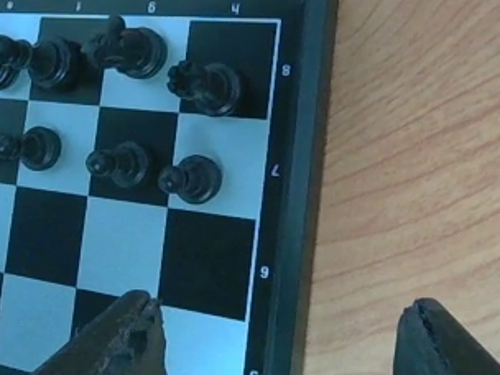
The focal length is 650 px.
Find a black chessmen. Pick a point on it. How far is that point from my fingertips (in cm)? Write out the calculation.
Where the fingertips would meet: at (287, 321), depth ≈ 9.6 cm
Black chessmen: at (196, 180), depth ≈ 20.2 cm
Forward = object depth − fingertip depth = 20.2 − 9.6 = 10.6 cm
Right of the fingertips ≈ -2.7 cm
Down from the fingertips ≈ -0.8 cm
Straight-line distance = √(forward² + right² + down²) = √(10.6² + (-2.7)² + (-0.8)²) = 11.0 cm
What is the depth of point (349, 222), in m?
0.209
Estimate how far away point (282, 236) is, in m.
0.199
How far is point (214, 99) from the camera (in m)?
0.198
